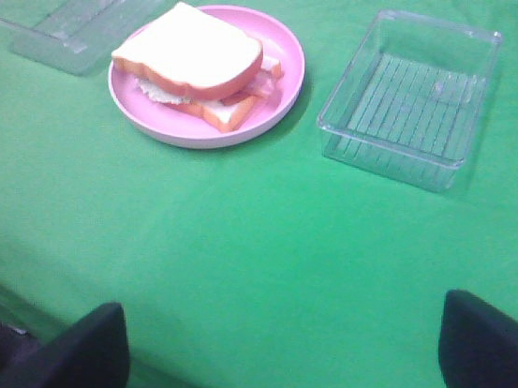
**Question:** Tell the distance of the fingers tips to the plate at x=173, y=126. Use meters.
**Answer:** About 0.390 m

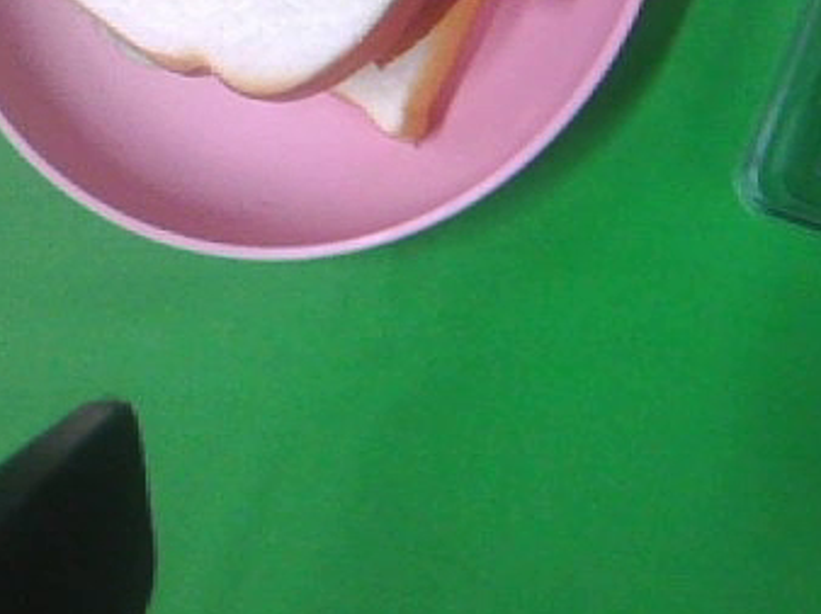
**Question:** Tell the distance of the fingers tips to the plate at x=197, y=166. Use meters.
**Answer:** About 0.242 m

